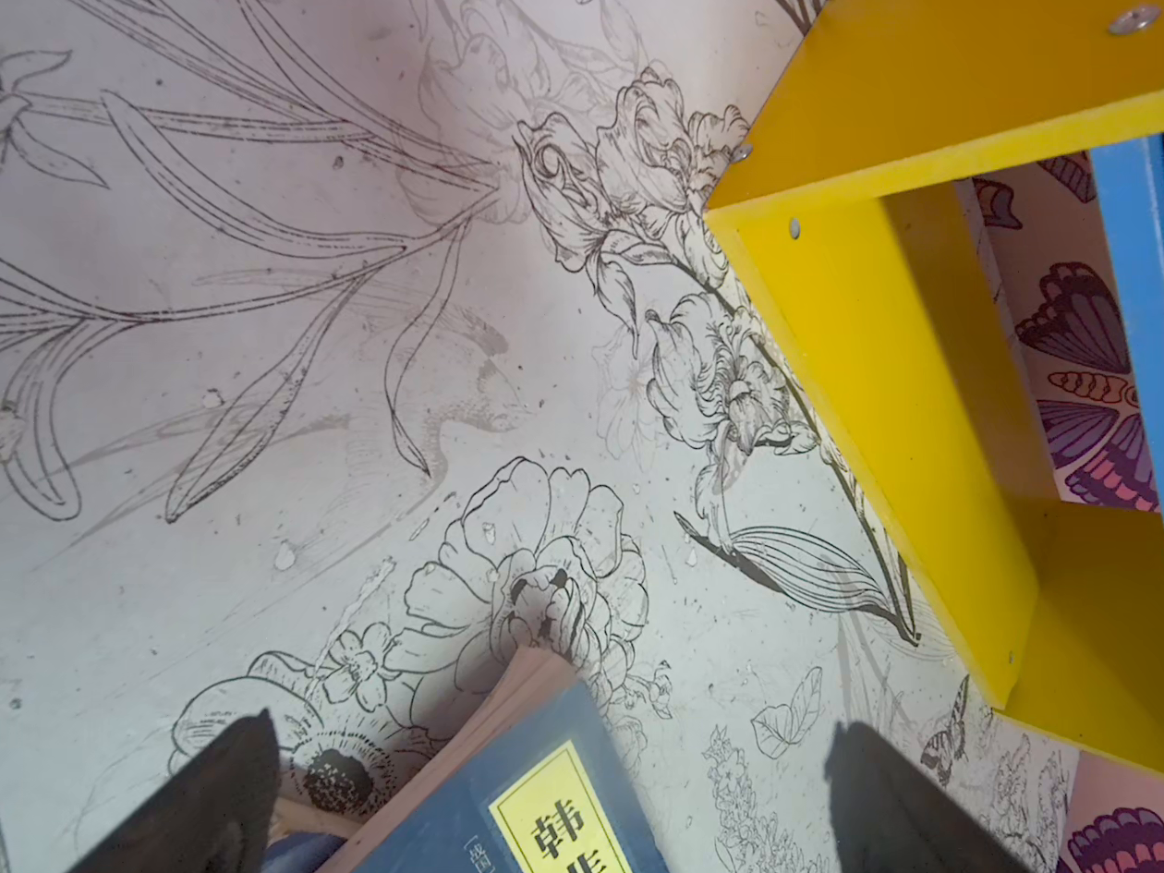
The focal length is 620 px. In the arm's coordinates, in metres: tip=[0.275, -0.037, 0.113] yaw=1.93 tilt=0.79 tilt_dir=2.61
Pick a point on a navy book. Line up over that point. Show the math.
Navy book: at (520, 871)
Spot straight below the gripper: (309, 594)
Gap right in the picture ≈ 0.054 m
Gap up in the picture ≈ -0.083 m
Picture right, in the arm's axes = (cos(yaw), sin(yaw)) = (cos(1.93), sin(1.93)) = (-0.352, 0.936)
Picture up, in the arm's axes = (-sin(yaw), cos(yaw)) = (-0.936, -0.352)
Move = gap right * picture right + gap up * picture up = 0.054 * (-0.352, 0.936) + (-0.083) * (-0.936, -0.352) = (0.059, 0.080) m
Target = tip + move = (0.275, -0.037) + (0.059, 0.080) = (0.334, 0.043) m
Distance to move = sqrt(0.059^2 + 0.080^2) = 0.099 m
Lined up before moving (within 0.02 m)? 0.099 >= 0.02, so no
